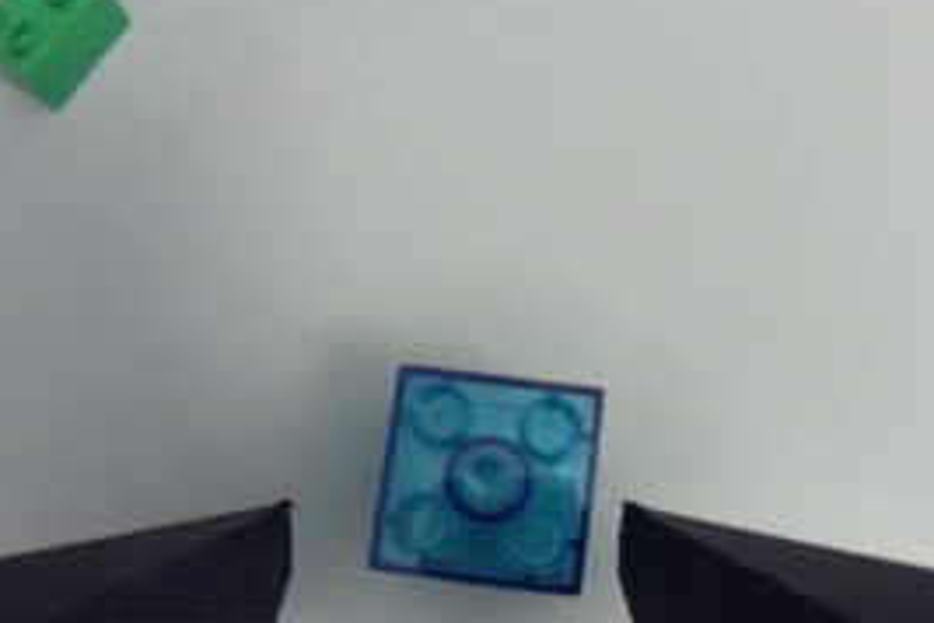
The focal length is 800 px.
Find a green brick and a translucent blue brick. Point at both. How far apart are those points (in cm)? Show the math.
Green brick: pixel (57, 22), depth ≈ 17.2 cm
Translucent blue brick: pixel (491, 439), depth ≈ 11.4 cm
Difference across the image ≈ 14.0 cm
Depth difference = 17.2 - 11.4 = 5.8 cm
Straight-line distance = √(difference across the image² + depth difference²) = √(14.0² + 5.8²) = 15.2 cm
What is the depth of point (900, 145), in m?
0.17
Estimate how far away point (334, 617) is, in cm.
14.6
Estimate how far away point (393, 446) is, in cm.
11.4
